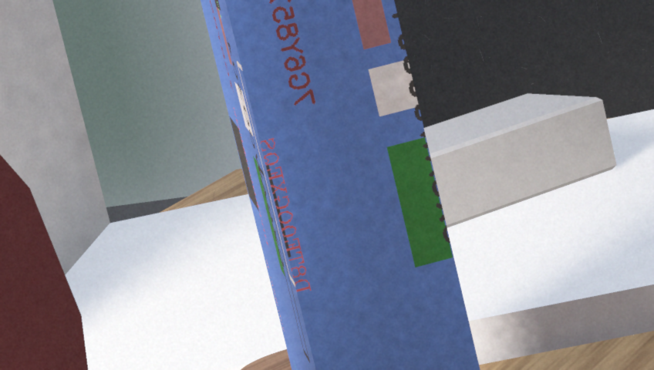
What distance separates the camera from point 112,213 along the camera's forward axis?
630.0 centimetres

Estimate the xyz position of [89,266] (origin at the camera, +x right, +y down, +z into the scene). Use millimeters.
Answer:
(-95, 33, 1029)

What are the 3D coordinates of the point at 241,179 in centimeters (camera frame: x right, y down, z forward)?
(-4.1, -0.2, 122.1)

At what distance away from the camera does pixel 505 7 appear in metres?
1.34

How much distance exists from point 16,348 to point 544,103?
1.926 ft

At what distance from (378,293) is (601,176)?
36.2 cm

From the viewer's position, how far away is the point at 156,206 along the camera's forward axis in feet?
20.52

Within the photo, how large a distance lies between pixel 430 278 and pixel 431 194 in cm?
2.1

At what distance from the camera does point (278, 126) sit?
60.8cm

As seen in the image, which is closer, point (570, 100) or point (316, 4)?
point (316, 4)

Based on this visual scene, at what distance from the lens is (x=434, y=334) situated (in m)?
0.62

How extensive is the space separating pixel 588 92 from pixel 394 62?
0.73 metres

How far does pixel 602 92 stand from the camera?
132.6 centimetres

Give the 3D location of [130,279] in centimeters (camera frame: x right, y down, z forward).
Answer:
(-7.6, 3.6, 98.6)

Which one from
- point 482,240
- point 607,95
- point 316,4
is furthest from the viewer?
point 607,95

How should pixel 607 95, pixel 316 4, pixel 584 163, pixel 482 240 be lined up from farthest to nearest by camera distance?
pixel 607 95
pixel 584 163
pixel 482 240
pixel 316 4

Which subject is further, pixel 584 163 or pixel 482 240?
pixel 584 163

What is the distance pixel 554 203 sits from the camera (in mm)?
941

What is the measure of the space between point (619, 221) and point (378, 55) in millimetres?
297

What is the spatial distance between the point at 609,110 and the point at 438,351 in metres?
0.72

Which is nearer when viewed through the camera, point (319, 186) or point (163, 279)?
point (319, 186)

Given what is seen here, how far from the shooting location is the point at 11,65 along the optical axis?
1009mm

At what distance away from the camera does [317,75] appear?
1.991 feet
